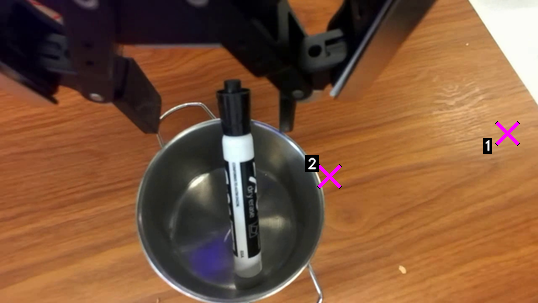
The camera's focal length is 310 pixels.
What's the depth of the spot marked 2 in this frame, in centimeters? 24.8 cm, roughly.
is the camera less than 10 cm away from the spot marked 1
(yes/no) no
